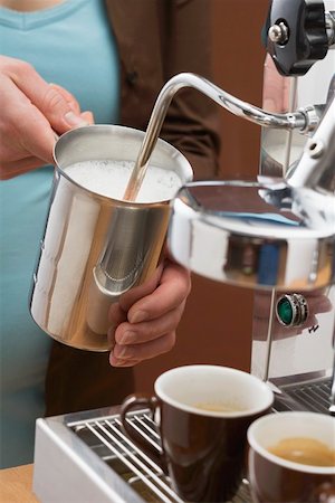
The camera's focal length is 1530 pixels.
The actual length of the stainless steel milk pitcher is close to 12.8 centimeters.
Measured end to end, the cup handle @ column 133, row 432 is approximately 4.5 centimeters.
